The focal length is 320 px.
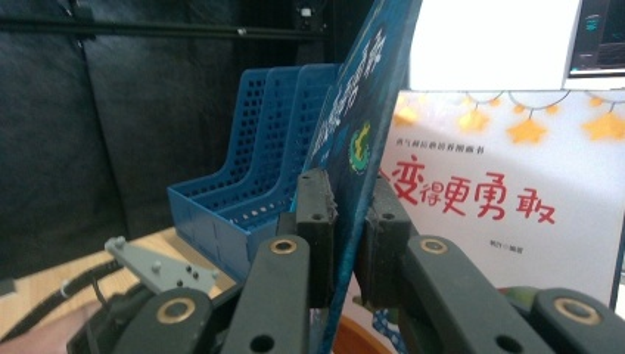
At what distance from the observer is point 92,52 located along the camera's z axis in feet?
3.474

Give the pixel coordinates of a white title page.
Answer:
(509, 192)

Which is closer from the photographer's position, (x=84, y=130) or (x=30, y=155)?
(x=30, y=155)

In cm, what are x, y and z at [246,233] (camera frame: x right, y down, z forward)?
(-7.6, 6.7, 37.4)

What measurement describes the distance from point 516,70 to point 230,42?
1.258 meters

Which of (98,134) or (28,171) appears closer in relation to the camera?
(28,171)

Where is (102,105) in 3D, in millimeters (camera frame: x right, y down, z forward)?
(-719, -243, 1092)

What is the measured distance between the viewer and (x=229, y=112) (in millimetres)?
1424

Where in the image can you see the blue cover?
(358, 126)

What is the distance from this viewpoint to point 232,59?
1389 mm

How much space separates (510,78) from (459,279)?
167.5 centimetres

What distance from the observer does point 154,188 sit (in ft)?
4.141

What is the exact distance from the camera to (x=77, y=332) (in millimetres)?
207

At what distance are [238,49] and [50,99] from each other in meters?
0.713

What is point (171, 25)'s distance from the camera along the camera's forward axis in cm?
118.2

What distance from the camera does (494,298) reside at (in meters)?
0.055

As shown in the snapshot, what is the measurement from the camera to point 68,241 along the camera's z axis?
1.085 meters

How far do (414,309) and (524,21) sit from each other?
1694mm

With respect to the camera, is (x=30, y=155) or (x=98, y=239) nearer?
(x=30, y=155)
